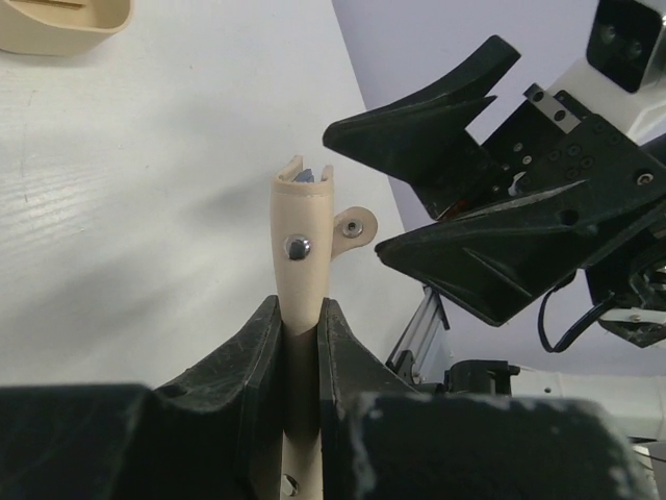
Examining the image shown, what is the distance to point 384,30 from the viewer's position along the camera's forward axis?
0.714m

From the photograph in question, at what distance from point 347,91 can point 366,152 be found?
1.459 ft

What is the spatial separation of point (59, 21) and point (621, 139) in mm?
317

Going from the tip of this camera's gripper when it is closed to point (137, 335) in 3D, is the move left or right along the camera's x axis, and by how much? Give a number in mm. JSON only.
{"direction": "left", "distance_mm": 114}

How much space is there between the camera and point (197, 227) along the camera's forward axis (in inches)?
13.57

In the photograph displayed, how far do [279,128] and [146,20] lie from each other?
170mm

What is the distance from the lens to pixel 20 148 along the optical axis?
0.240 m

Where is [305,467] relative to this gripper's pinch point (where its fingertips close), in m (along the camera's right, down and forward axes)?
(0.001, 0.042, -0.025)

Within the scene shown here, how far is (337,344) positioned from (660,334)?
12.03 inches

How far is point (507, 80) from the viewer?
67.0 centimetres

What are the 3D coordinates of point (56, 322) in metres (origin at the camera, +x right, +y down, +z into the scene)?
(-0.149, 0.039, 0.238)

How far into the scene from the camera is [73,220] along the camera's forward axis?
259 millimetres

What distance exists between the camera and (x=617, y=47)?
222mm

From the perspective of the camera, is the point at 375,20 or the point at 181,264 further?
the point at 375,20

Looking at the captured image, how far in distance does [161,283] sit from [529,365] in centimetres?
71.4

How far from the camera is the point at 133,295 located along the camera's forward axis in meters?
0.283

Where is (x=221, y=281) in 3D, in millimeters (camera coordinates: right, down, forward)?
(-89, 25, 355)

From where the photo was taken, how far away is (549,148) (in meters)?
0.251

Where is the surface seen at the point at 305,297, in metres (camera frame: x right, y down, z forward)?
(-0.007, 0.012, 0.115)

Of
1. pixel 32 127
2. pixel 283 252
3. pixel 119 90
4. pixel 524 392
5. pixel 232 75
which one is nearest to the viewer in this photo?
pixel 283 252

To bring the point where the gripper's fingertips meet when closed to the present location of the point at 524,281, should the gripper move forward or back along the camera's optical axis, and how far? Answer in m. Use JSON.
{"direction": "forward", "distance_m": 0.071}

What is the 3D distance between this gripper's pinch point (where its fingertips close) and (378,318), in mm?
465

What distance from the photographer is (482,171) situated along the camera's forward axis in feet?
0.858

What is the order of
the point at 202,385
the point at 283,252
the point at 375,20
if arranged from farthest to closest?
the point at 375,20, the point at 283,252, the point at 202,385

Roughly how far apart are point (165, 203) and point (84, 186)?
62 millimetres

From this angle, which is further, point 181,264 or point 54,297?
point 181,264
